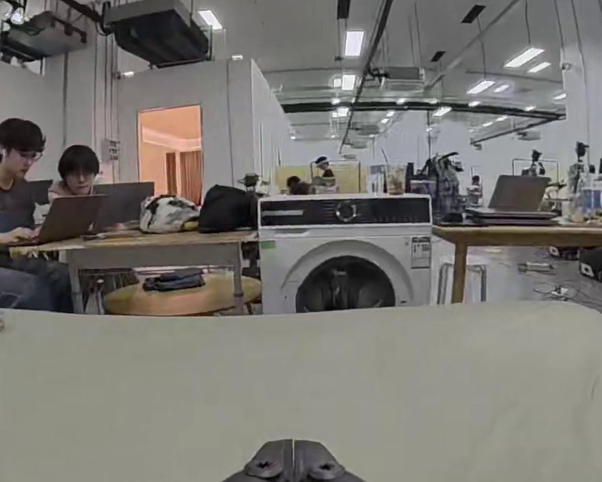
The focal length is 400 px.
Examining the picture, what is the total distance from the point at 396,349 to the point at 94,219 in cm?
138.8

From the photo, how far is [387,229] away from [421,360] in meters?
0.692

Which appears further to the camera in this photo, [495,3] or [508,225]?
[495,3]

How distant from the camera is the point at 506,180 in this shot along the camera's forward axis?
1592 mm

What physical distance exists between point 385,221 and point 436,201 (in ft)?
1.656

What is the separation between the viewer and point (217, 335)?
0.835 meters

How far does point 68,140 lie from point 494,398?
6.465 m

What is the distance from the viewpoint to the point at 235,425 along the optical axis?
47.0 cm

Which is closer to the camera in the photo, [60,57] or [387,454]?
[387,454]

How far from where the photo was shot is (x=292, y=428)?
46.0 centimetres

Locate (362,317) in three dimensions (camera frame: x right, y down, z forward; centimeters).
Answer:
(14.8, 18.2, 93.6)

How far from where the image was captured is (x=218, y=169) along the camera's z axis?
20.220 feet

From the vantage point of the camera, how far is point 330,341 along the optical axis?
0.779 m

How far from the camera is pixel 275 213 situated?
132.1cm

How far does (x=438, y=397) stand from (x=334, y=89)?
8104mm

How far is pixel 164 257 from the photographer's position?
4.740 ft

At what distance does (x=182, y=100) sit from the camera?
19.622 feet

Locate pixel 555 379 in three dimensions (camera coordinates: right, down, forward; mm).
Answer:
(407, 212, 526)

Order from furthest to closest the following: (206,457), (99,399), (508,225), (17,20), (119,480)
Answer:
1. (17,20)
2. (508,225)
3. (99,399)
4. (206,457)
5. (119,480)

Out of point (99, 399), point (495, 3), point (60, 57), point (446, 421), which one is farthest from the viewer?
point (495, 3)

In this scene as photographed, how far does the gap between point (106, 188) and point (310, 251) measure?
946 mm

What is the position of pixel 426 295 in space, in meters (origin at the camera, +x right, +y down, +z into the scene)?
(0.435, 0.186, 1.331)

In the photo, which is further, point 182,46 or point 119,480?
point 182,46
